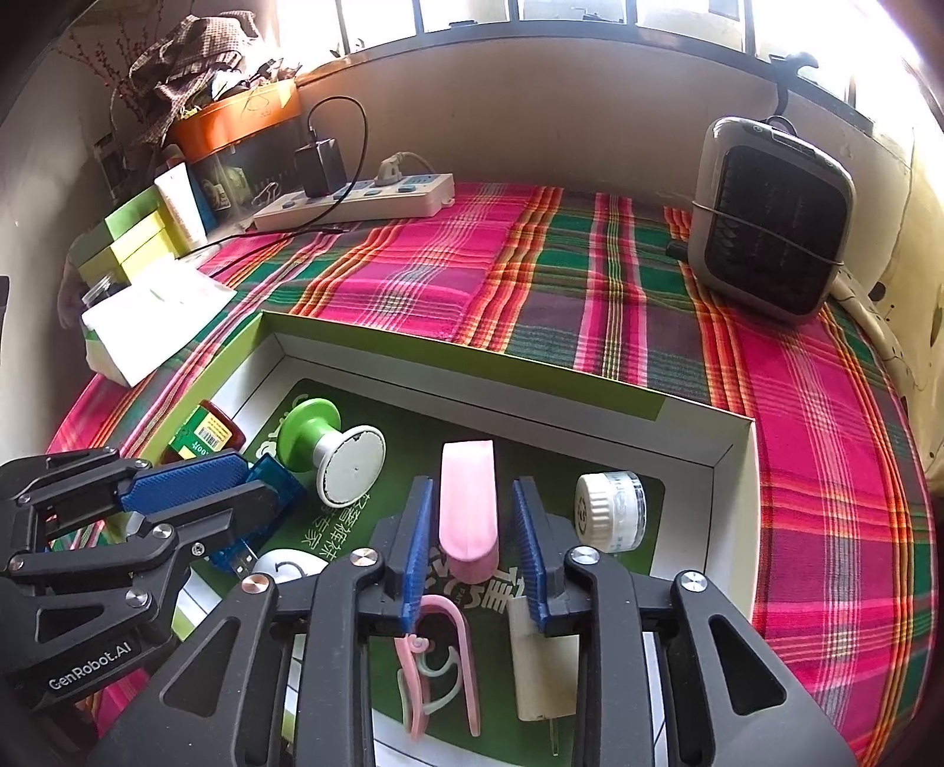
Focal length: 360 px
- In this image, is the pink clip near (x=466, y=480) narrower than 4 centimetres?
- yes
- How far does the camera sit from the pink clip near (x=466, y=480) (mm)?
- 115 millimetres
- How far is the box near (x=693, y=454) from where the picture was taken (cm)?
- 12.4 centimetres
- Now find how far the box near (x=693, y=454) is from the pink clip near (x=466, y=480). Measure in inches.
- 3.6 inches
